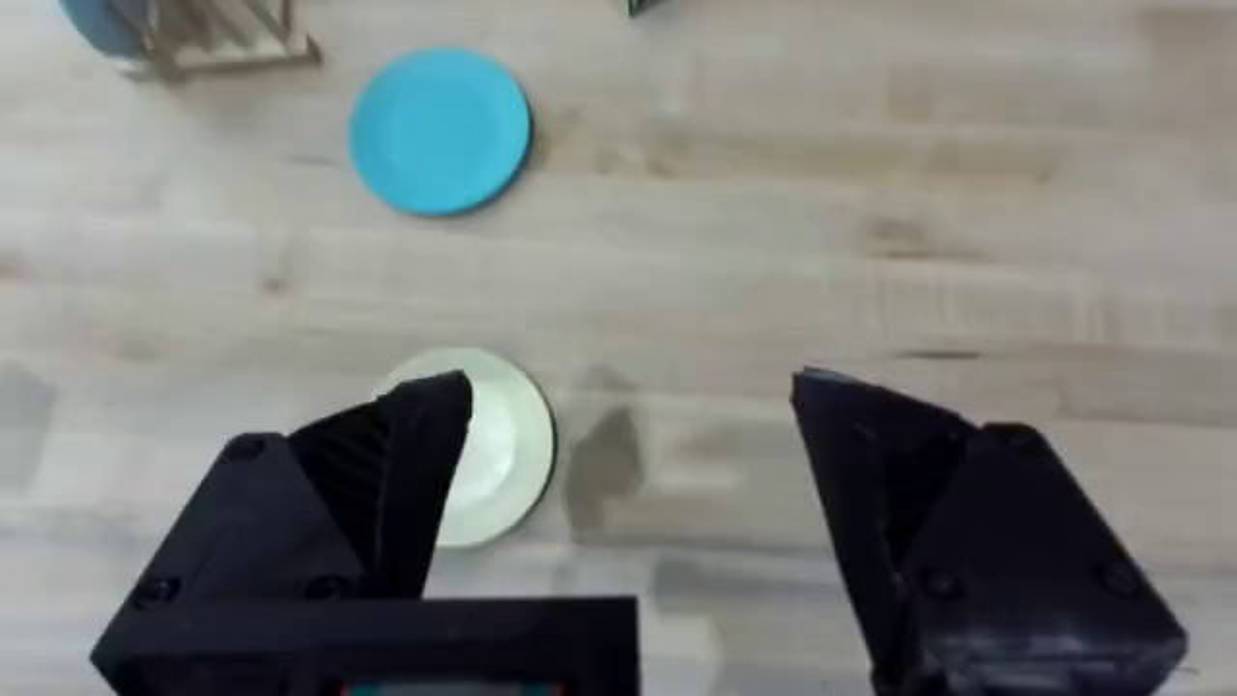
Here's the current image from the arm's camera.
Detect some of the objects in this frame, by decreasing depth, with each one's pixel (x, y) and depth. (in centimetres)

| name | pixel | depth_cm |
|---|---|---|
| wooden dish rack | [178, 39] | 45.4 |
| blue plate | [437, 132] | 44.8 |
| white plate | [505, 466] | 41.1 |

